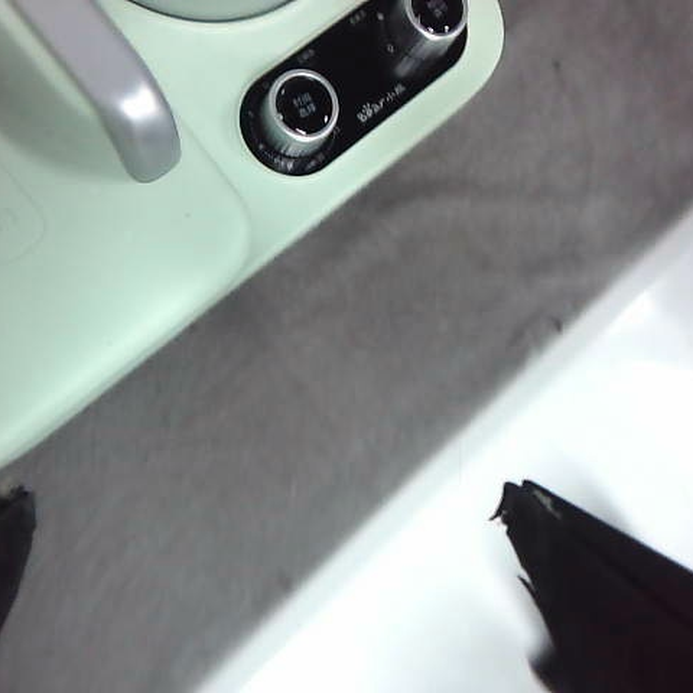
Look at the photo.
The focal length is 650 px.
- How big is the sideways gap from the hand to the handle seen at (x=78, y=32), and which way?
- Left by 6.8 cm.
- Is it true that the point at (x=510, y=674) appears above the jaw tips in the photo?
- No.
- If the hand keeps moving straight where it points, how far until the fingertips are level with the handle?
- 14.4 cm.
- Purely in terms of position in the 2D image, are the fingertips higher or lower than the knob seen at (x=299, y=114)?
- Lower.
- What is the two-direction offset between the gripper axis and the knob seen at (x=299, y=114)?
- Right by 1.1 cm and up by 6.6 cm.
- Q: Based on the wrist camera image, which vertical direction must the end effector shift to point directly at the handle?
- Up.
